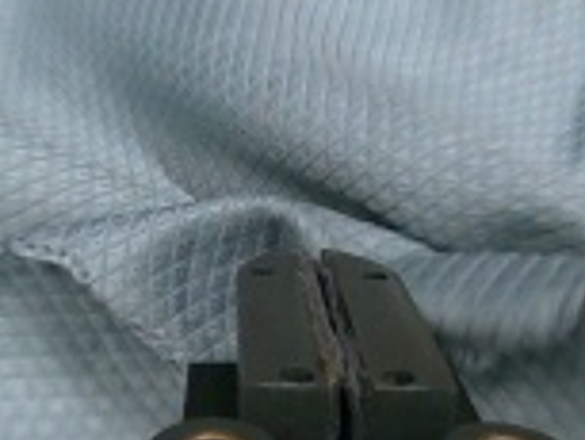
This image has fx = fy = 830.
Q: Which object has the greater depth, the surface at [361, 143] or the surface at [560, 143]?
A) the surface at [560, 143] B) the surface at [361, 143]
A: A
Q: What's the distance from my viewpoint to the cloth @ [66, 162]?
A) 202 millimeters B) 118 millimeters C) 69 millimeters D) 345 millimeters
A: B
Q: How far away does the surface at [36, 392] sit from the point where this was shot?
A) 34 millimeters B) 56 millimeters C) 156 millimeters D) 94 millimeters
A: D
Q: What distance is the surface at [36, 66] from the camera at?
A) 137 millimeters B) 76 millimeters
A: A
